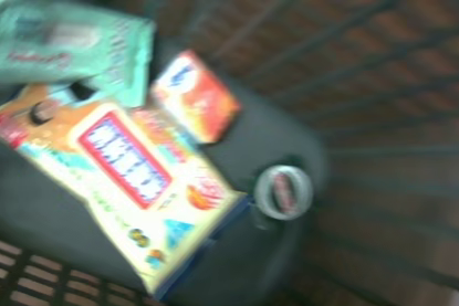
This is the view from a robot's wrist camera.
[request] How about the snack bag @ (190, 93), does it exceed 0.03 metres across? Reply YES or NO.
[reply] YES
[request] Kindly provide the distance between the basket @ (409, 76) and the snack bag @ (190, 93). Use m. Leave out the unit.
[reply] 0.173
[request] Which sits further from the lens, the basket or the snack bag @ (190, 93)?
[reply] snack bag
